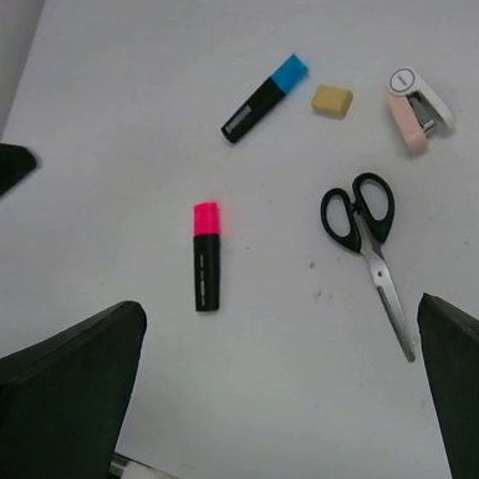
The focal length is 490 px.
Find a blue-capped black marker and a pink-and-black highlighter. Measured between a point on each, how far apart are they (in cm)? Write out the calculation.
Blue-capped black marker: at (292, 71), depth ≈ 46.9 cm
Pink-and-black highlighter: at (208, 212), depth ≈ 47.4 cm
Offset in the image plane ≈ 15.7 cm
Depth offset = 47.4 - 46.9 = 0.5 cm
Total distance = √(offset in the image plane² + depth offset²) = √(15.7² + 0.5²) = 15.7 cm
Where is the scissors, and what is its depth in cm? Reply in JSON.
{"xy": [367, 233], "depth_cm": 40.5}
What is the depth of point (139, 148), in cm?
56.2
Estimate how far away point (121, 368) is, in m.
0.129
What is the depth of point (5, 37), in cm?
72.6
